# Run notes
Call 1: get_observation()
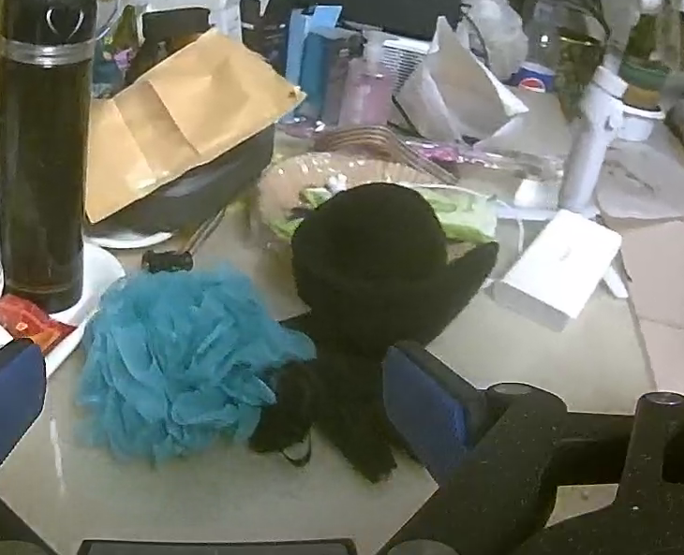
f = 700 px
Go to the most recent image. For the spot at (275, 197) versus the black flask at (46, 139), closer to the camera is the black flask at (46, 139).
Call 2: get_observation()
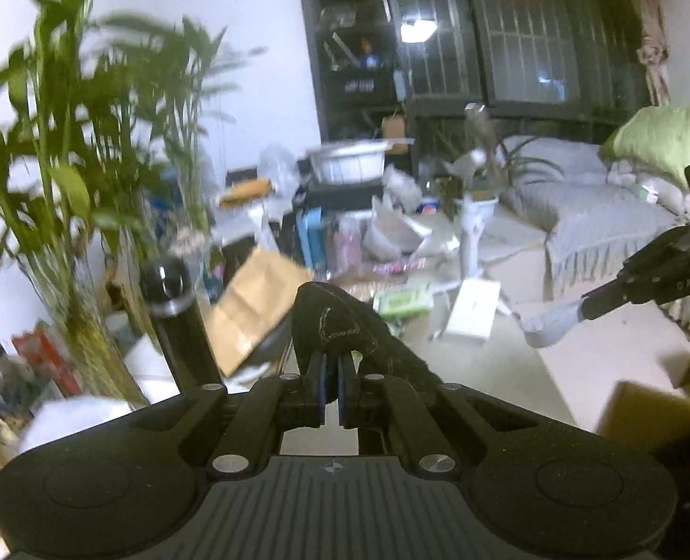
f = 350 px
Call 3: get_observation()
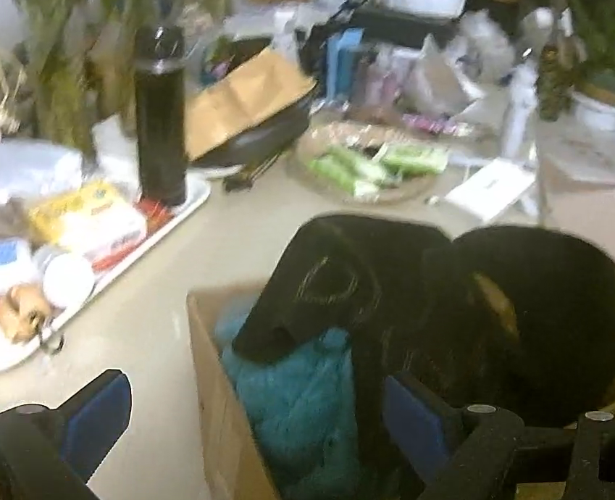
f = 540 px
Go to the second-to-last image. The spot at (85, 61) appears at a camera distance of 27.5 centimeters.
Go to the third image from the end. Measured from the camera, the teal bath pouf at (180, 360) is 35.9 centimeters away.
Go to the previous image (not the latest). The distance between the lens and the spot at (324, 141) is 138.4 centimeters.
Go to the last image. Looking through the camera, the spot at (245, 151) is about 74.1 centimeters away.
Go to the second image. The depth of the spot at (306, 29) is 116.2 centimeters.
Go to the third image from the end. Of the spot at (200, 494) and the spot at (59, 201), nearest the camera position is the spot at (200, 494).
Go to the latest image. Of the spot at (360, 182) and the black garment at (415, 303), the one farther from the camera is the spot at (360, 182).
